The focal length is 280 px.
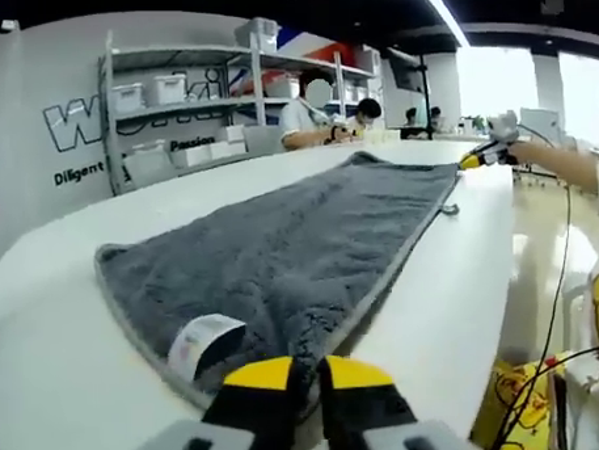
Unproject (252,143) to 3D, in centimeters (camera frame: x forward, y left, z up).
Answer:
(228.5, 41.2, 69.5)

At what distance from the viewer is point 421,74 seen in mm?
1997

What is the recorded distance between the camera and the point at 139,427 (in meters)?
0.103

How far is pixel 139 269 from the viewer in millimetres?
259

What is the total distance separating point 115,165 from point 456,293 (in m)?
2.599

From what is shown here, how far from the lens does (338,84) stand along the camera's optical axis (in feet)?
12.571

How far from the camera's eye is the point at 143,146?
2191 millimetres

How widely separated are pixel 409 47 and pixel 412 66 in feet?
12.421

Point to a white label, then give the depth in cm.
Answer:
(201, 341), 14.4 cm

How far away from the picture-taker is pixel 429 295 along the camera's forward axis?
18.9 cm

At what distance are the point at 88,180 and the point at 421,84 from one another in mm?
3048

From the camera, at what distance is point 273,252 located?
26.7 centimetres

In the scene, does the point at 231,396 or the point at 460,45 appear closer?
the point at 231,396

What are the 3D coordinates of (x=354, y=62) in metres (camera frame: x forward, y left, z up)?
(4.592, -0.995, 3.140)

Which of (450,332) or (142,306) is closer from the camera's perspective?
(450,332)

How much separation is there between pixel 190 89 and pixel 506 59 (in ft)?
18.538

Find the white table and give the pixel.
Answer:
(41, 374)

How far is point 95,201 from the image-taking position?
197.5 cm

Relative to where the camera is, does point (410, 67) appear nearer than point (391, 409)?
No
